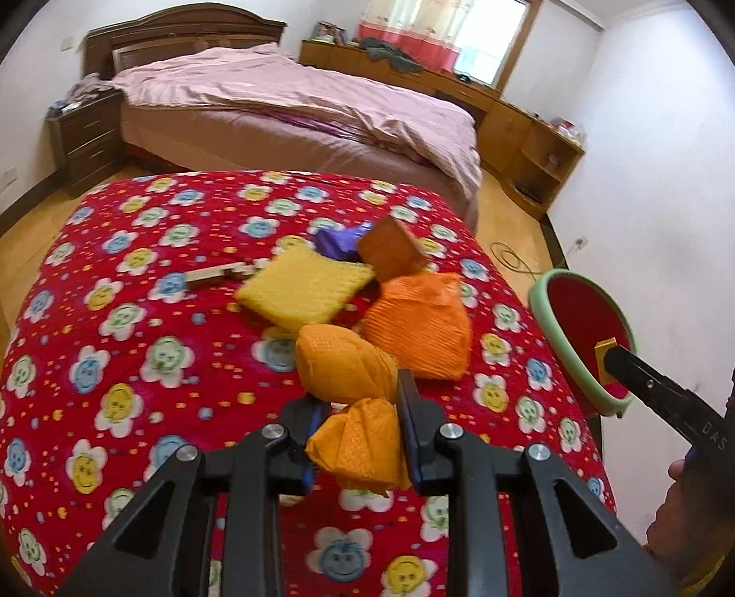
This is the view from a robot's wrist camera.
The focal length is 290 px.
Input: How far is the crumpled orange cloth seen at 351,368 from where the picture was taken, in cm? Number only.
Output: 9
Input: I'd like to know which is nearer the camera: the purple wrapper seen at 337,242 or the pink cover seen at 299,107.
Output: purple wrapper
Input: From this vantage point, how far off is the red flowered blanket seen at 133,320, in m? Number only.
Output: 0.17
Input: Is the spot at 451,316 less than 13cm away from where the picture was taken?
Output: No.
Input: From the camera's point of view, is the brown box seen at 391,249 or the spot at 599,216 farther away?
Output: spot at 599,216
